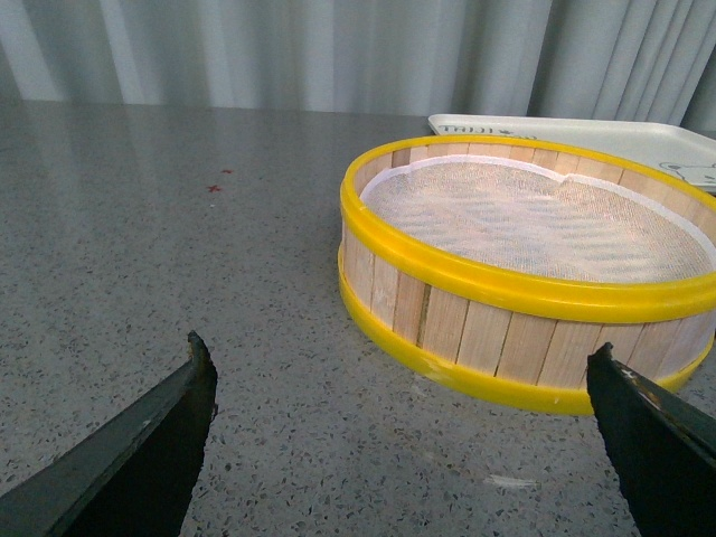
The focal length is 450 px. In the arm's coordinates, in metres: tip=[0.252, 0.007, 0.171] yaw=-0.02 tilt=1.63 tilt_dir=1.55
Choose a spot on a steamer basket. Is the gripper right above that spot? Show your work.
Steamer basket: at (506, 336)
Where the gripper would land: below the picture
Offset right in the picture ≈ 0.055 m
Offset up in the picture ≈ 0.073 m
Picture right, in the arm's axes = (cos(yaw), sin(yaw)) = (cos(-0.02), sin(-0.02)) = (1.000, -0.020)
Picture up, in the arm's axes = (-sin(yaw), cos(yaw)) = (0.020, 1.000)
Move = offset right * picture right + offset up * picture up = 0.055 * (1.000, -0.020) + 0.073 * (0.020, 1.000) = (0.056, 0.072) m
Goal = tip + move = (0.252, 0.007) + (0.056, 0.072) = (0.308, 0.079) m
Distance to move = sqrt(0.056^2 + 0.072^2) = 0.091 m
Lined up (within 0.02 m)? 0.091 >= 0.02, so no
